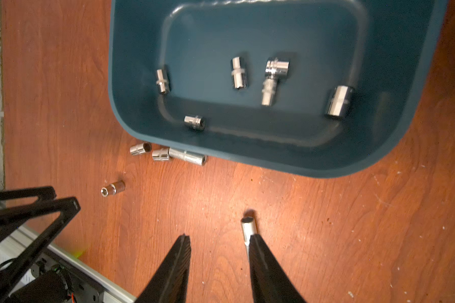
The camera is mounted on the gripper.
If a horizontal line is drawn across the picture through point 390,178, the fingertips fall below it.
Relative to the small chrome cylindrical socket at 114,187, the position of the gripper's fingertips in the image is lower.
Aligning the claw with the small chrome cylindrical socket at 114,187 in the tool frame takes 16.3 cm to the left and 7.3 cm down.
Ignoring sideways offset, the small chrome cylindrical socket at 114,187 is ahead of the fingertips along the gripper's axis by 14.1 cm.
